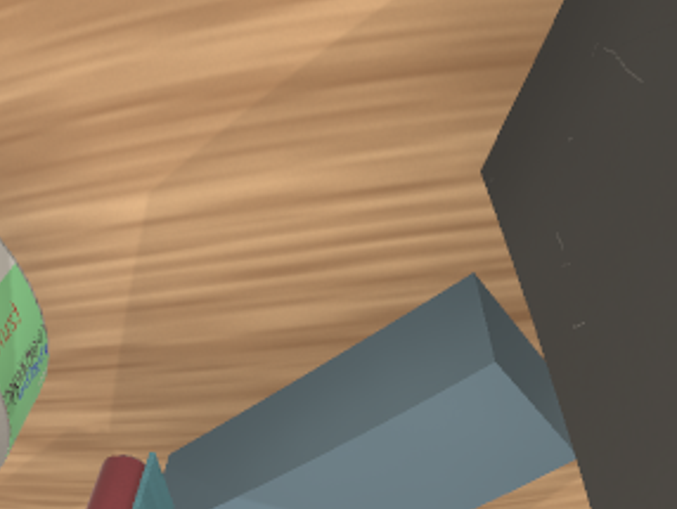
- How far does the block near (370, 448) lie from the point of view of this shot, in inches? No need to be exact. Spell it out.
- Five inches
- Give the depth of the surface at (301, 327) relative to the camera. Give it in inches. No need to be exact. Spell it out.
- Six inches
- In this picture, how far from the camera is the surface at (235, 114), in inches? No need to be exact. Spell it out.
- Five inches
- Determine whether the surface at (313, 299) or the surface at (242, 98) is closer to the camera.
- The surface at (242, 98)
- Give me the depth of the surface at (88, 105). Give it in inches. No need to be exact. Spell it out.
- Five inches
- what depth is the surface at (20, 84) at
Give it in inches. No need to be exact. Spell it out.
- Five inches
